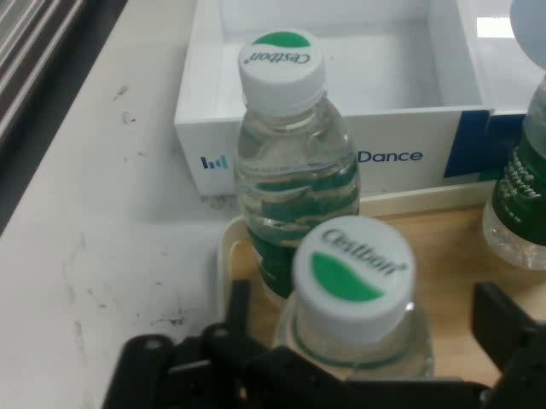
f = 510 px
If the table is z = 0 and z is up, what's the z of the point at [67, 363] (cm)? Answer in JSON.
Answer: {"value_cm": 0.0}
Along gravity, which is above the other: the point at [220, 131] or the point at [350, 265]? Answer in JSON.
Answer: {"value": "point at [350, 265]"}
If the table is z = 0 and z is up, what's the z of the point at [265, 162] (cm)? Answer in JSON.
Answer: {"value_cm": 14.9}
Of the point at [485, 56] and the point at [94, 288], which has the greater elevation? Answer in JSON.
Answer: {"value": "point at [485, 56]"}
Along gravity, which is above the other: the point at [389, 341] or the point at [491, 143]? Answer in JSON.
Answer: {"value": "point at [389, 341]"}
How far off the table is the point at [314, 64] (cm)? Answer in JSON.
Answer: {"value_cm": 19.2}
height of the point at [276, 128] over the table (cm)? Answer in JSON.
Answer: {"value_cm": 16.7}
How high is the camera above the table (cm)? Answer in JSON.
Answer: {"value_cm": 31.5}
